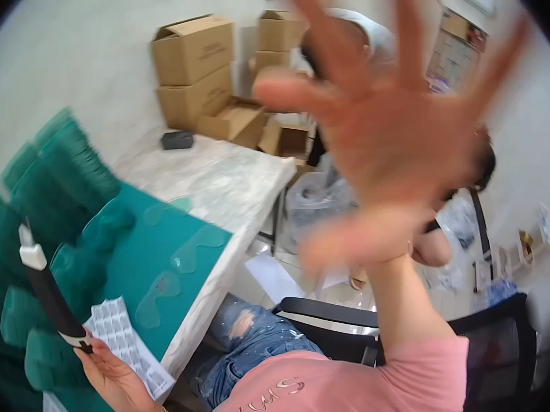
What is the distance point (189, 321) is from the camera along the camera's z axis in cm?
38.6

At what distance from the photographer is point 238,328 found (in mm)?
478

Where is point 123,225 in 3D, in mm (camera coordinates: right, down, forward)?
(-434, 54, 496)

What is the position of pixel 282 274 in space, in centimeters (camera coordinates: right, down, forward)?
(4.9, 43.0, 128.4)

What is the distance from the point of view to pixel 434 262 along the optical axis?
885mm

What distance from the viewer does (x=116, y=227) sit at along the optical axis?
482 mm

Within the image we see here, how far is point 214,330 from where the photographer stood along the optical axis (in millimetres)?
491

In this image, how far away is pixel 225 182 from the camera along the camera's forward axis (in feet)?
2.06

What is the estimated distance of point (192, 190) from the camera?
0.61m

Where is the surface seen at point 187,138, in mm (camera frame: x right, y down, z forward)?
(-326, -254, 721)

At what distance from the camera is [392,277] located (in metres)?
0.23

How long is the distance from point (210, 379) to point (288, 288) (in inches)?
32.09

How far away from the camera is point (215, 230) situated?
1.825ft
